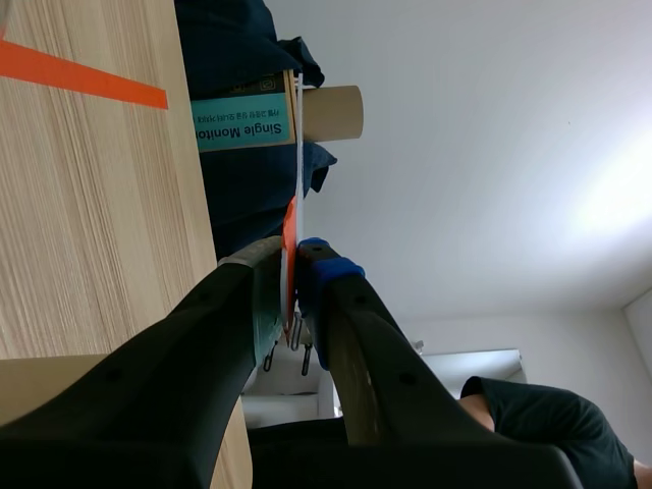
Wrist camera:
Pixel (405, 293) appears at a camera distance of 222 cm.
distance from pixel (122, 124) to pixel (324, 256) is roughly 30 cm
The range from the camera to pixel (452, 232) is 172 cm.
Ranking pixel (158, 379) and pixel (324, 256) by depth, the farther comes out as pixel (324, 256).
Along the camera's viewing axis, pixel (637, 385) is 222 cm out.
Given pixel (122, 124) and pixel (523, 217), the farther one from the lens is pixel (523, 217).
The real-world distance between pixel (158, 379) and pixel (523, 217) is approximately 177 cm.
